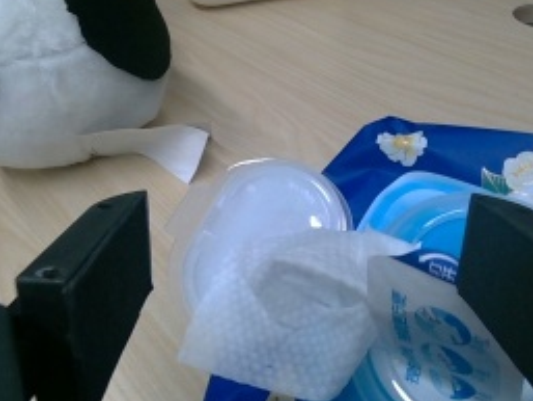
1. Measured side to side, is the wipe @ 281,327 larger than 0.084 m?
no
